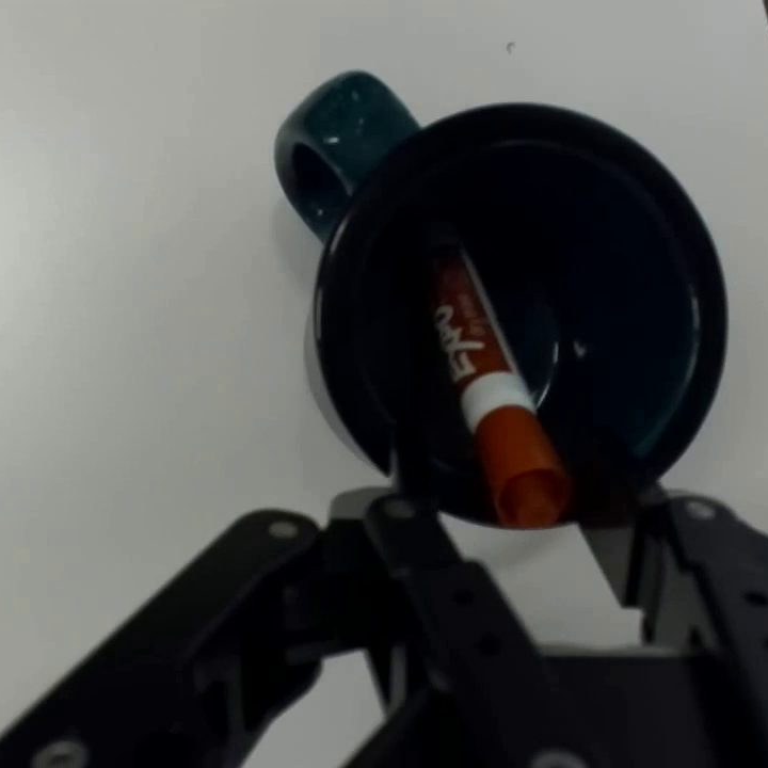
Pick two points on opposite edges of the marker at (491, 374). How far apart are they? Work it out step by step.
True size ≈ 1.6 cm
Endpoints: (456, 386), (516, 366)
Apparent size = sqrt((516 - 456)^2 + (386 - 366)^2) = 63 px
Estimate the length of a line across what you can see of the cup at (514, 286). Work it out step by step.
True size ≈ 10.3 cm
Endpoints: (313, 330), (711, 244)
Apparent size = sqrt((711 - 313)^2 + (330 - 244)^2) = 407 px
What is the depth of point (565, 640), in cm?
28.2
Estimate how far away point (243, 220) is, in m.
0.272
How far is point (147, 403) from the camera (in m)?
0.264
